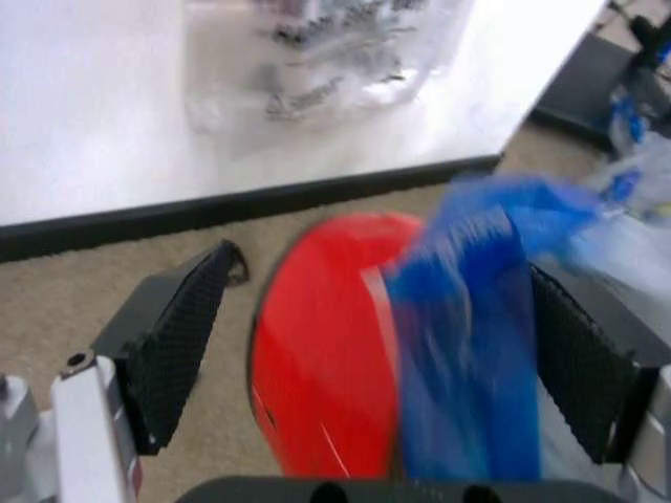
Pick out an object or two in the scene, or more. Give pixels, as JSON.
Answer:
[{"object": "red bin wall", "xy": [325, 389]}]

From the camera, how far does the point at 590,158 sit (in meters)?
0.981

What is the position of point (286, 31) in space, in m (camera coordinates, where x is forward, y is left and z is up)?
(0.313, 0.043, 0.154)

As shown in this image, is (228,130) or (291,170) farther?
(291,170)

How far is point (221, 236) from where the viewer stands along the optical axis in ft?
1.748

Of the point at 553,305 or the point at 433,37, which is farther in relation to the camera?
the point at 433,37

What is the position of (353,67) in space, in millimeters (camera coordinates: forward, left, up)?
(409, -25, 168)

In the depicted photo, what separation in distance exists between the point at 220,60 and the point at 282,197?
269mm

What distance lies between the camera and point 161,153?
42.2 centimetres

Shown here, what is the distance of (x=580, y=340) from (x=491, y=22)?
20.21 inches

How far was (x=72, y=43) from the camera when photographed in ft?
1.005

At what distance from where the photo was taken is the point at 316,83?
0.375 m

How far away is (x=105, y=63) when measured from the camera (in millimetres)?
328

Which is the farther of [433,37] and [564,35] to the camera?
[564,35]

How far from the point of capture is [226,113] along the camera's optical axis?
347 millimetres

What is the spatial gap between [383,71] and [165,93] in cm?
26.6

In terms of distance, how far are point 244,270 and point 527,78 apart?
56.9 cm

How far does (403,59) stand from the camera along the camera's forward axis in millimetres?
451
